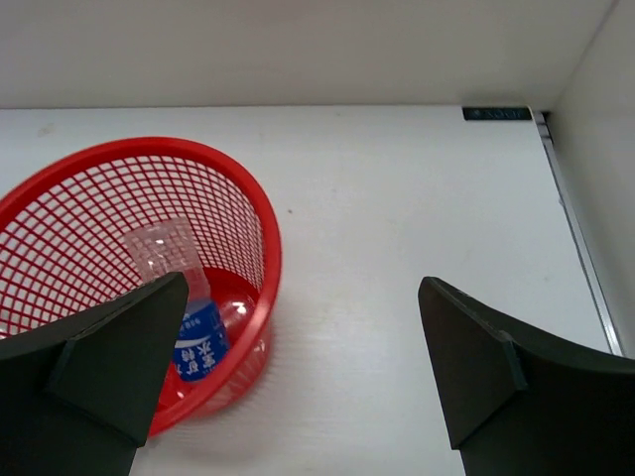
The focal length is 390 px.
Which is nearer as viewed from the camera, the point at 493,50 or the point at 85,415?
the point at 85,415

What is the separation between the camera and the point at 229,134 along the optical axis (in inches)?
25.52

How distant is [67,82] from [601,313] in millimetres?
852

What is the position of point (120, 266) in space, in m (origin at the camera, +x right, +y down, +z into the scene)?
(-0.222, 0.025, 0.434)

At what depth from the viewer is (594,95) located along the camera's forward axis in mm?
553

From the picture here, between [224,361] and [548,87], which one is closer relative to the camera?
[224,361]

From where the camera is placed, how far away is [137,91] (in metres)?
0.64

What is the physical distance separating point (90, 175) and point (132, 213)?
0.174 feet

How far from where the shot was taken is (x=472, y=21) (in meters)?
0.54

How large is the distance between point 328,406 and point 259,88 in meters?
0.49

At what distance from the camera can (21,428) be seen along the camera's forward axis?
69 mm

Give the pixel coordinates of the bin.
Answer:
[130,269]

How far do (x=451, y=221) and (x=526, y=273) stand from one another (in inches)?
4.58

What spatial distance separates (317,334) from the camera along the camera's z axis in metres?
0.48

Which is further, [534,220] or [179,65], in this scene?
[179,65]

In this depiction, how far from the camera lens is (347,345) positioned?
0.47 meters

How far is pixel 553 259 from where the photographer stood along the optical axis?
0.51m

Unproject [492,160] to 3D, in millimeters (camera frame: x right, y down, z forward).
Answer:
(269, -129, 596)
